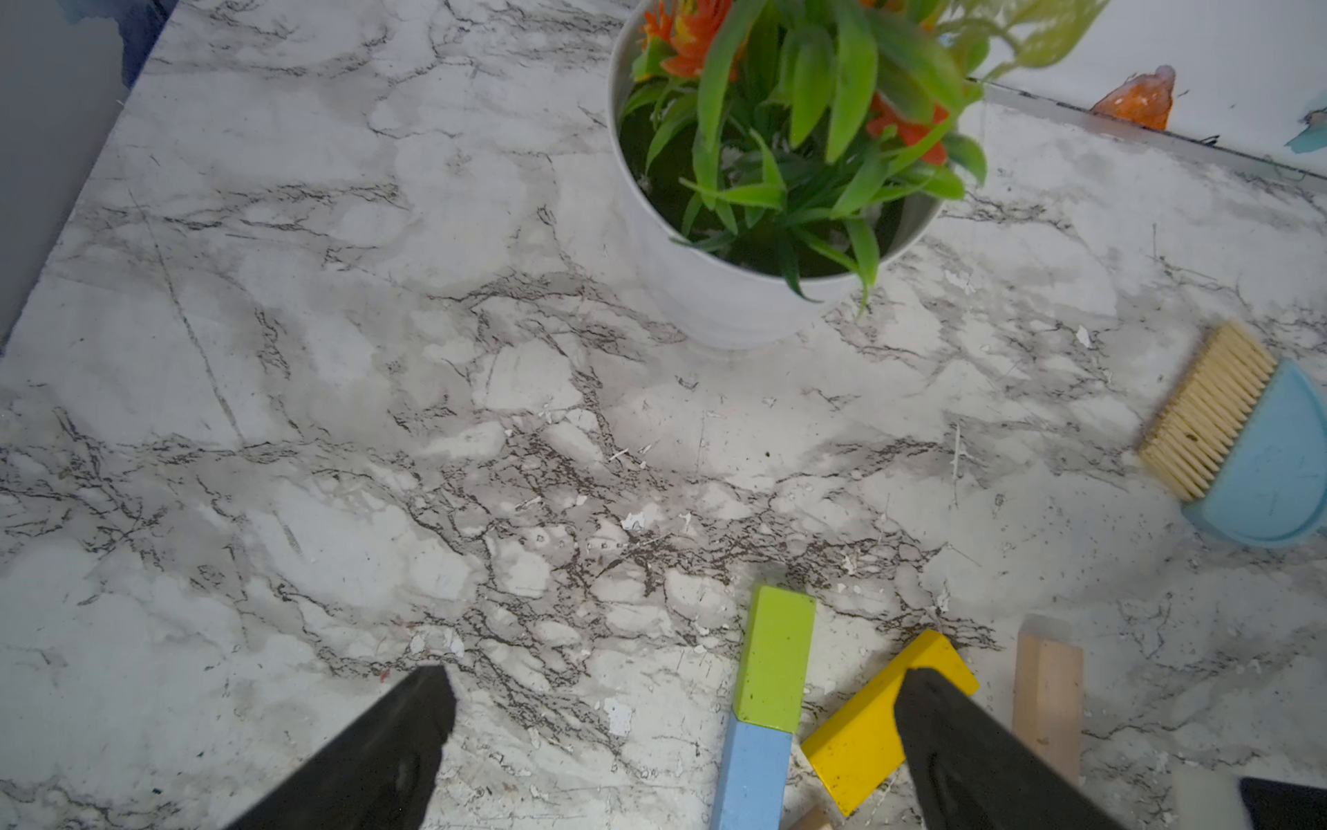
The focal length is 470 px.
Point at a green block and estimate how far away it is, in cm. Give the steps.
Pixel: (776, 649)
Edge pixels: (742, 653), (806, 663)
Size in pixels = sqrt((806 - 742)^2 + (663 - 653)^2) = 65 px
Actual size ≈ 3.2 cm
Depth = focal length * actual size / size in pixels = 470 * 3.2 / 65 = 23.1 cm
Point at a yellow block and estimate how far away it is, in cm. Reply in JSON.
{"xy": [854, 748], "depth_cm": 22.5}
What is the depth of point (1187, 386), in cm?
28.2
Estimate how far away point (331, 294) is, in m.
0.261
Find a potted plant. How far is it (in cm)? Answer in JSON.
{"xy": [822, 99], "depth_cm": 9.2}
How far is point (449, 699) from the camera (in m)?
0.097
